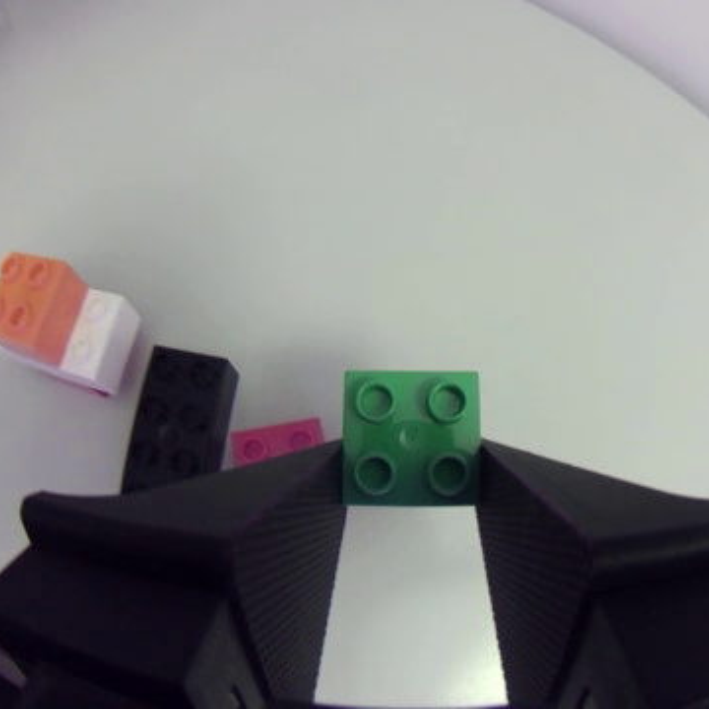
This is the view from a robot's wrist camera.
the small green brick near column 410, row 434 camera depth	9.9 centimetres
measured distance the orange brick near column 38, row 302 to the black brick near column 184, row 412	6.4 centimetres
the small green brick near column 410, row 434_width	3.1 centimetres
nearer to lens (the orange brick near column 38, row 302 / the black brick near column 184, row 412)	the orange brick
